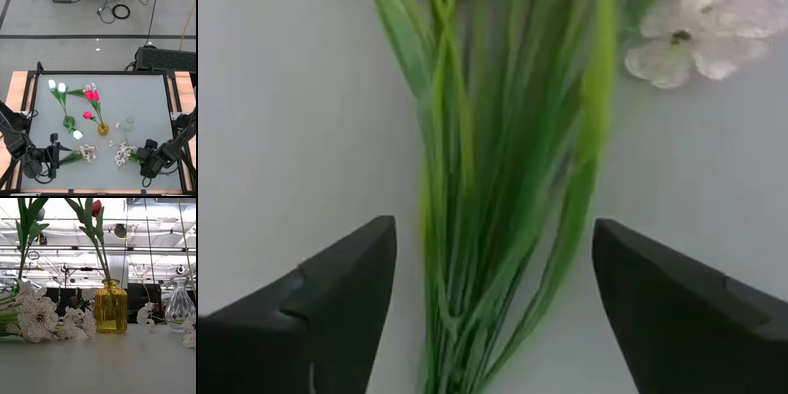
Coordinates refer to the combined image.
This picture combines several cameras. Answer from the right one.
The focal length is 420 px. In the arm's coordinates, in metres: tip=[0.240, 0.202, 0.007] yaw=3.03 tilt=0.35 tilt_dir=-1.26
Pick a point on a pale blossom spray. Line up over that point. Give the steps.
Pale blossom spray: at (495, 146)
Going straight down, the gripper lands at: (500, 230)
Error right in the image ≈ -0.001 m
Error up in the image ≈ 0.022 m
Image right, in the arm's axes = (cos(yaw), sin(yaw)) = (cos(3.03), sin(3.03)) = (-0.994, 0.111)
Image up, in the arm's axes = (-sin(yaw), cos(yaw)) = (-0.111, -0.994)
Move = error right × image right + error up × image up = -0.001 × (-0.994, 0.111) + 0.022 × (-0.111, -0.994) = (-0.001, -0.022) m
Goal = tip + move = (0.240, 0.202) + (-0.001, -0.022) = (0.239, 0.180) m
Length of the move = √((-0.001)² + (-0.022)²) = 0.022 m
Lined up before the move (within 0.02 m)? 0.022 ≥ 0.02, so no
